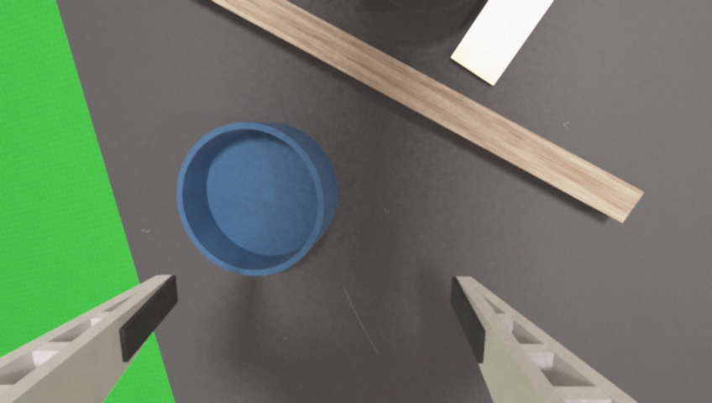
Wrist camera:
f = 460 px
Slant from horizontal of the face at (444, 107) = 0°
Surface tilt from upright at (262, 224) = 90°
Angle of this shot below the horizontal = 76°
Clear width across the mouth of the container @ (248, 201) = 5.5 cm
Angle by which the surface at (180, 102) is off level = 0°
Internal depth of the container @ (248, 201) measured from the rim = 1.9 cm
